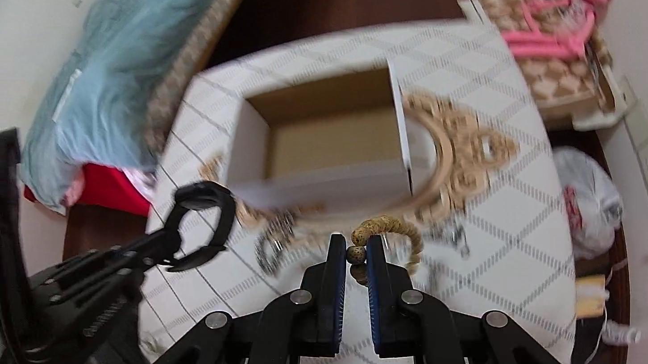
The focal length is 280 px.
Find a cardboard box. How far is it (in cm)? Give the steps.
Location: (326, 142)
Opposite edges: (306, 82), (323, 208)
Span in pixels = √((323 - 306)² + (208 - 82)²) = 127 px
Actual span ≈ 14.4 cm
Depth = focal length · actual span / span in pixels = 280 · 14.4 / 127 = 31.7 cm
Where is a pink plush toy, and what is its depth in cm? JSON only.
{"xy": [569, 45], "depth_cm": 44.7}
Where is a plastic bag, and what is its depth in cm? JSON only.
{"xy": [591, 196], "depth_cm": 45.3}
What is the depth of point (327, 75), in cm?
28.5
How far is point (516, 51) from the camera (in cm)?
57.8
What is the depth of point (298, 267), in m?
0.276
